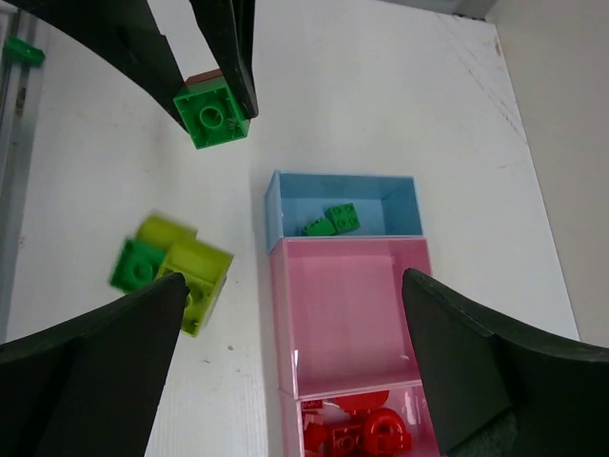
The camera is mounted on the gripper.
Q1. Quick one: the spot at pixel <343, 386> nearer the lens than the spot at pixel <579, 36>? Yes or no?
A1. yes

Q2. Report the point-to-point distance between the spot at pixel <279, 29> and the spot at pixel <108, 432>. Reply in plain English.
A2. Around 562 mm, point to point.

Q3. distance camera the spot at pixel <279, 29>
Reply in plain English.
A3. I'd say 539 mm.

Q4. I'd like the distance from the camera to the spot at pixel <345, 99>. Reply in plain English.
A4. Depth: 535 mm.

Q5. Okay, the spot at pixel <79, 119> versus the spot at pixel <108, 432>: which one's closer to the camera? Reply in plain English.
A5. That's the spot at pixel <108, 432>.

